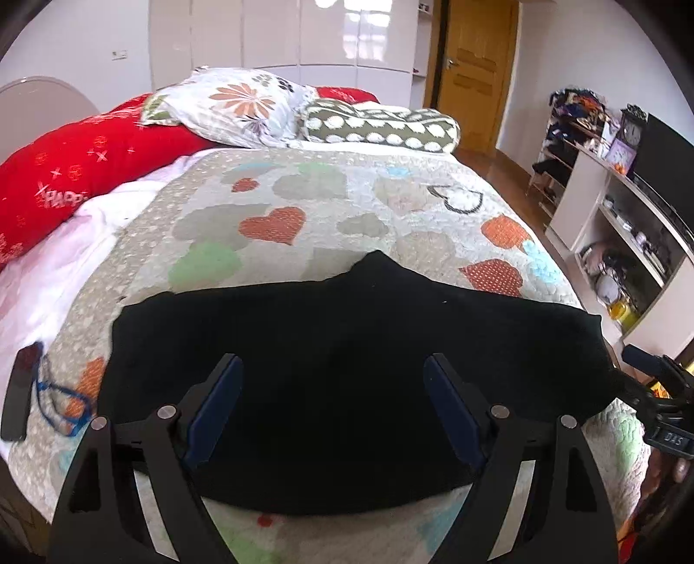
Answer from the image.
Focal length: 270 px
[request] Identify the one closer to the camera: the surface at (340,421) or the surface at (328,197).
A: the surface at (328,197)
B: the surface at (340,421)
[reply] B
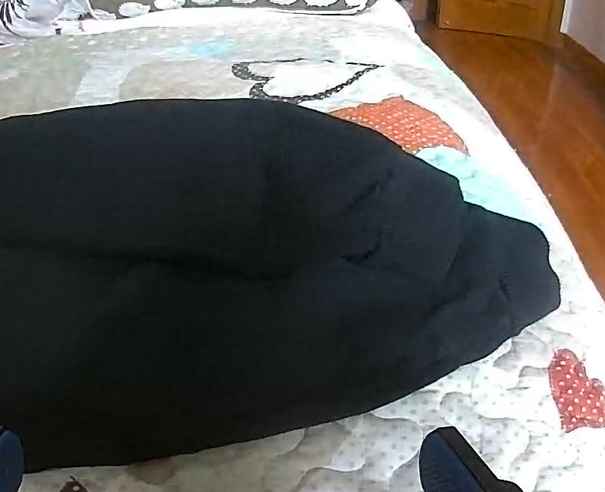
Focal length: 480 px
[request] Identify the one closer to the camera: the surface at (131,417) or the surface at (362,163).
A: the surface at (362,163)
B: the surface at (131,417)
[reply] B
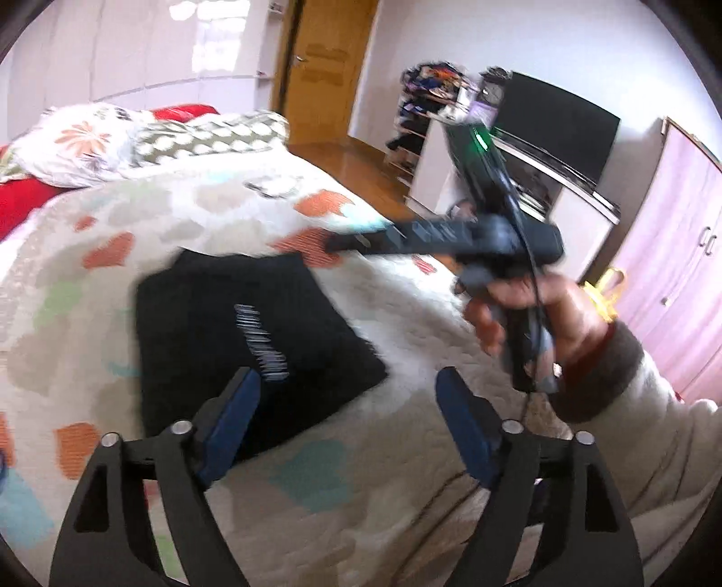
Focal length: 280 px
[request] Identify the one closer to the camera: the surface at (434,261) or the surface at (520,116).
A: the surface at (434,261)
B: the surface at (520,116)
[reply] A
